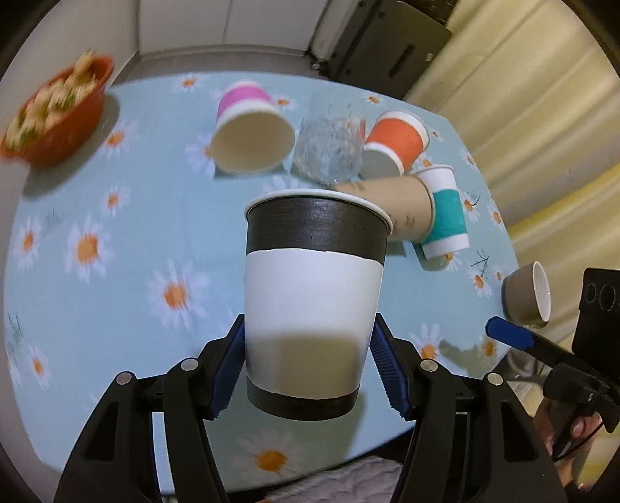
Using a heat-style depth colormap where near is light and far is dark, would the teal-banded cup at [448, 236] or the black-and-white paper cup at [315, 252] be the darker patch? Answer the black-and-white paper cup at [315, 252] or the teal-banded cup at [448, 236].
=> the teal-banded cup
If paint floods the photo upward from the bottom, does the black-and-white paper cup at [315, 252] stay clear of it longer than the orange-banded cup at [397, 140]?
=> no
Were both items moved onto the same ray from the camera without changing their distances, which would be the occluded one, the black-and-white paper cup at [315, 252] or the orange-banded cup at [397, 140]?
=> the orange-banded cup
